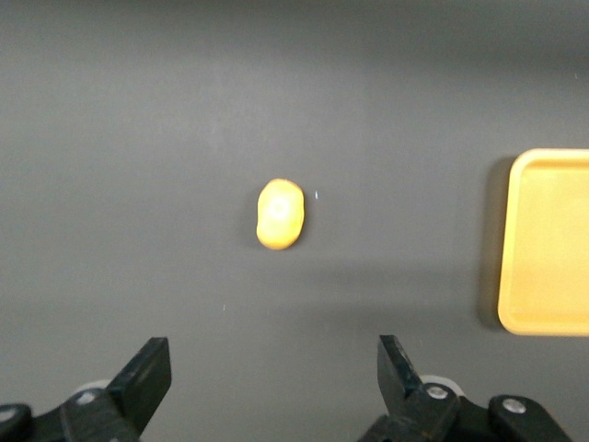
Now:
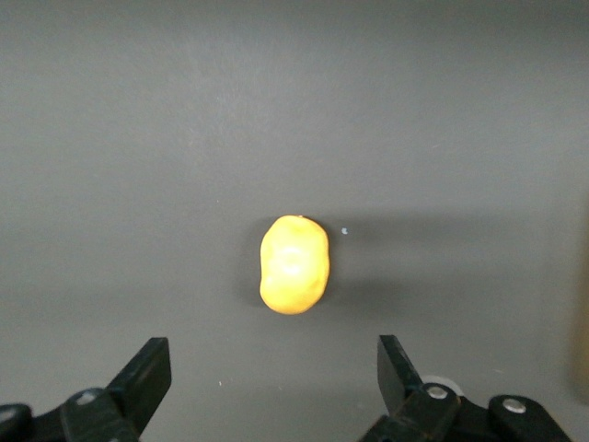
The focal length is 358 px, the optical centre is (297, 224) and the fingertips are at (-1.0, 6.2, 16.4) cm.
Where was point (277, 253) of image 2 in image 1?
[269, 203]
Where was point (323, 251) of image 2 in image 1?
[300, 203]
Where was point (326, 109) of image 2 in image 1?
[305, 111]
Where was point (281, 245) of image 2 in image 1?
[272, 197]
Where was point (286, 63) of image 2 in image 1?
[279, 80]
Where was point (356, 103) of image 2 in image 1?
[325, 107]
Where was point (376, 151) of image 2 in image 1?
[338, 140]
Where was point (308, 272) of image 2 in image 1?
[290, 216]
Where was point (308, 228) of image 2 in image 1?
[291, 187]
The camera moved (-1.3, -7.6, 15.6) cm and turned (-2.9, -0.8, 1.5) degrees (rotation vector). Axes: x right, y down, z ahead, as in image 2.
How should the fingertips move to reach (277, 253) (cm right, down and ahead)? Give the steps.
Match in image 1: (269, 203)
Lens distortion: small
With the camera's turn undone = (269, 203) rotated by (2.9, 0.8, -1.5) degrees = (273, 185)
Parallax in y = 185 - 253 = -68 px
Pixels from centre = 185 - 224 = -39 px
Depth = (focal length * move down - pixels from centre * move ahead) / parallax = (358 * (-7.6) - (-39) * 15.6) / (-68) = (-2720.8 - (-608.4)) / (-68) = -2112.4 / (-68) = 31.1 cm
Right of the camera = (x - centre x) * depth / focal length = (277 - 297) * 31.1 / 358 = -1.7 cm
Down from the camera = (y - centre y) * depth / focal length = (253 - 224) * 31.1 / 358 = 2.5 cm
From the fingertips = (right, down, depth) - fingertips = (-1.7, 2.5, 31.1) - (-1.0, 6.2, 16.4) = (-0.7, -3.7, 14.7) cm
Between the fingers? no
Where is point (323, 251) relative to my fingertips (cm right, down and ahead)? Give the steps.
Match in image 1: (300, 203)
Lens distortion: small
With the camera's turn undone = (300, 203) rotated by (2.9, 0.8, -1.5) degrees = (304, 185)
Parallax in y = 185 - 251 = -66 px
Pixels from centre = 185 - 224 = -39 px
Depth = (focal length * move down - pixels from centre * move ahead) / parallax = (358 * (-7.6) - (-39) * 15.6) / (-66) = (-2720.8 - (-608.4)) / (-66) = -2112.4 / (-66) = 32.0 cm
Right of the camera = (x - centre x) * depth / focal length = (323 - 297) * 32.0 / 358 = 2.3 cm
Down from the camera = (y - centre y) * depth / focal length = (251 - 224) * 32.0 / 358 = 2.4 cm
From the fingertips = (right, down, depth) - fingertips = (2.3, 2.4, 32.0) - (-1.0, 6.2, 16.4) = (3.3, -3.8, 15.6) cm
Between the fingers? no
